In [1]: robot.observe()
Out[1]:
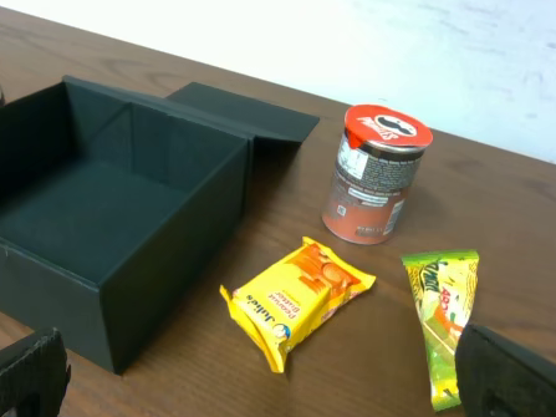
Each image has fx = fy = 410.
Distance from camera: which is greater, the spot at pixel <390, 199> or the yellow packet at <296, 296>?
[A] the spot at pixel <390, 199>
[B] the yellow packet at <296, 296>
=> A
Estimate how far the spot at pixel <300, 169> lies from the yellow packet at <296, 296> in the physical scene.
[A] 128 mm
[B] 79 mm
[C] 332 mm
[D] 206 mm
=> D
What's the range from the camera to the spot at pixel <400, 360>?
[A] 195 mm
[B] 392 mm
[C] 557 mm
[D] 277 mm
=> D
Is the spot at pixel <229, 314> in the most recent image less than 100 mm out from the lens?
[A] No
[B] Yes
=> A
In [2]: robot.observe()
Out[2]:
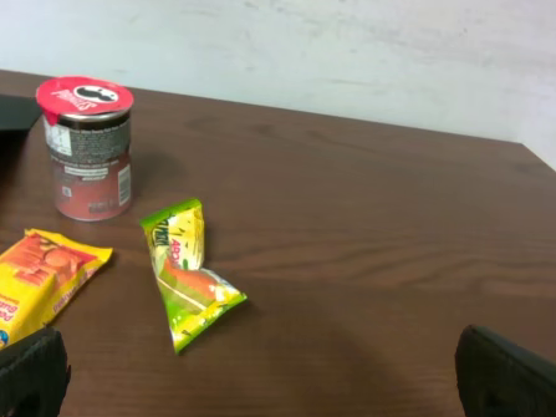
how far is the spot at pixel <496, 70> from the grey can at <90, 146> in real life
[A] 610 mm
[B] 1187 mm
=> A
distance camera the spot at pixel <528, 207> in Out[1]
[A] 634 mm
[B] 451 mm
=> B
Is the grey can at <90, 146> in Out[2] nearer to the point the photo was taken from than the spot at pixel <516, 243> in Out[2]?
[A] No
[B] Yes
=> B
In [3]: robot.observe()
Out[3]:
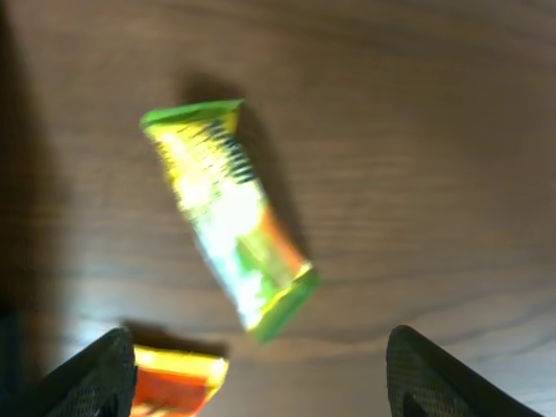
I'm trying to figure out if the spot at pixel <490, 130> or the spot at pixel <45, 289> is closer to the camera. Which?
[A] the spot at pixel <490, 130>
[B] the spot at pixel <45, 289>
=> B
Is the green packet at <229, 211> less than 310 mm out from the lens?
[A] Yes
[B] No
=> A
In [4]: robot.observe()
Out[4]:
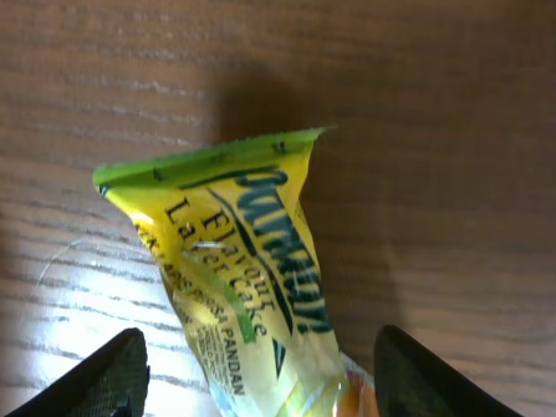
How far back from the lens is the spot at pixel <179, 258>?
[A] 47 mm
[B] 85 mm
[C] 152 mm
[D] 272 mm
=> B
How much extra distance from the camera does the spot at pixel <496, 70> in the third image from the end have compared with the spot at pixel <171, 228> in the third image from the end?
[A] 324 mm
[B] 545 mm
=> A
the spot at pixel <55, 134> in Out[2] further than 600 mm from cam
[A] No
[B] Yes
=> A
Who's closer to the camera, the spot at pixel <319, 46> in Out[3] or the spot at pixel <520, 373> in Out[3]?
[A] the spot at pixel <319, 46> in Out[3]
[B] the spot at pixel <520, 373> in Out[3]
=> A
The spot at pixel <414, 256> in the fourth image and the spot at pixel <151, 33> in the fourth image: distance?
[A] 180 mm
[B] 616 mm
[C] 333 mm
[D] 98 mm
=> D
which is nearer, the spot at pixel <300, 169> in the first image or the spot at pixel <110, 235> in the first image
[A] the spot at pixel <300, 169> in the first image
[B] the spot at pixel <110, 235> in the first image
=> B
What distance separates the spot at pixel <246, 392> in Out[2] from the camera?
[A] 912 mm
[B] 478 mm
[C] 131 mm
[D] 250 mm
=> D
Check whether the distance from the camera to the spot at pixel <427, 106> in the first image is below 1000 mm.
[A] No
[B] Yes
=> B
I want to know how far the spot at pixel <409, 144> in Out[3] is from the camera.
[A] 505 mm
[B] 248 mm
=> B
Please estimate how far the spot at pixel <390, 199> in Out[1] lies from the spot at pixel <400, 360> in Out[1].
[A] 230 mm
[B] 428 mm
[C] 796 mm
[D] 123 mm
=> D
